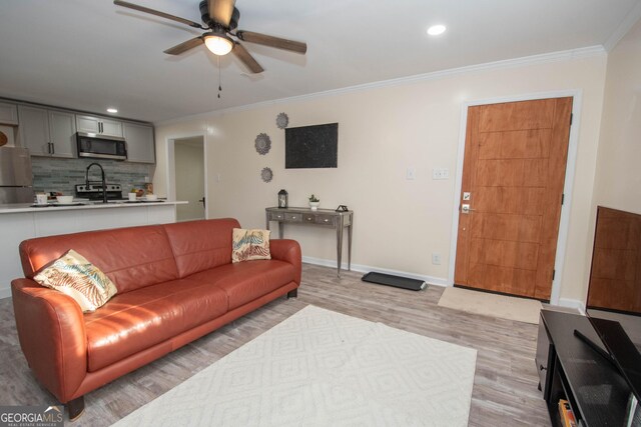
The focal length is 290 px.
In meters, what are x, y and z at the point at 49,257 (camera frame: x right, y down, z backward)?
(-1.69, 0.28, -1.79)

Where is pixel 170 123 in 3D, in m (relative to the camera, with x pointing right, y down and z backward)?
(-3.00, -1.80, -5.73)

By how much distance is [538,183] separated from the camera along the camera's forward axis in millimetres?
2811

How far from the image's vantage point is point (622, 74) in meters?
2.21

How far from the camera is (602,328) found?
4.26ft

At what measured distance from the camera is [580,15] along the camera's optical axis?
6.69ft

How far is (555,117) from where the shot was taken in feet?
8.86

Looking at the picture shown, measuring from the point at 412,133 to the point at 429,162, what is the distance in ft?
1.31

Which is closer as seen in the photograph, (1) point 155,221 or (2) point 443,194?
(2) point 443,194

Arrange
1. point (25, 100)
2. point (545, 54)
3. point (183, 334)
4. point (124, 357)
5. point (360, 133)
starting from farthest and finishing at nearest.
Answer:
point (25, 100) > point (360, 133) > point (545, 54) > point (183, 334) > point (124, 357)

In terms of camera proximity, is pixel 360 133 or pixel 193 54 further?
pixel 360 133

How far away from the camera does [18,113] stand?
4340 millimetres

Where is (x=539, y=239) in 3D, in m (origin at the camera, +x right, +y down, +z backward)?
(2.18, 0.26, -2.86)

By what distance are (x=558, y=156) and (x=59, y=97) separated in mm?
6400

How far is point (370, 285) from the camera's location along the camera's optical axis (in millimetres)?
3336

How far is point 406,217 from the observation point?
3.47m

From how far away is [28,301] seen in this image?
4.75 ft

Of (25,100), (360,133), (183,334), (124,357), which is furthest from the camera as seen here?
(25,100)

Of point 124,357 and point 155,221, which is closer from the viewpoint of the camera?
point 124,357

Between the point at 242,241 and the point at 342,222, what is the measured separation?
1252mm

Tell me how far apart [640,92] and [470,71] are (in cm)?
139

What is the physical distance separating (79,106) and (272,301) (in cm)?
479

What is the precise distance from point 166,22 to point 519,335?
12.1 feet
